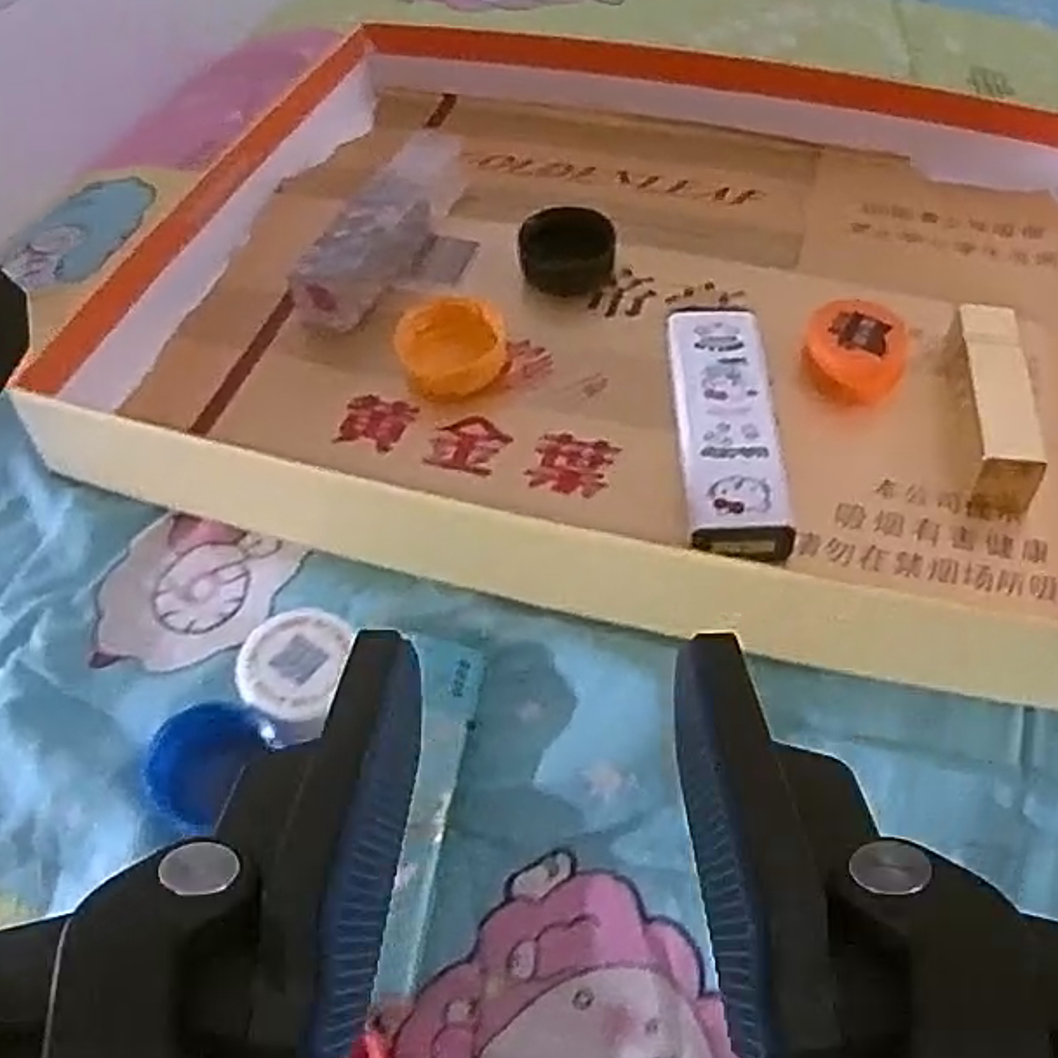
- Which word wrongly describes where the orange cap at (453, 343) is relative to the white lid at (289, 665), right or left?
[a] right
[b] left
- b
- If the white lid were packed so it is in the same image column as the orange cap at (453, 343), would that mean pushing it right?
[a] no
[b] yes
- b
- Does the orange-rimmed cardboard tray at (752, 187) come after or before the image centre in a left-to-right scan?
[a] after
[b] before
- a
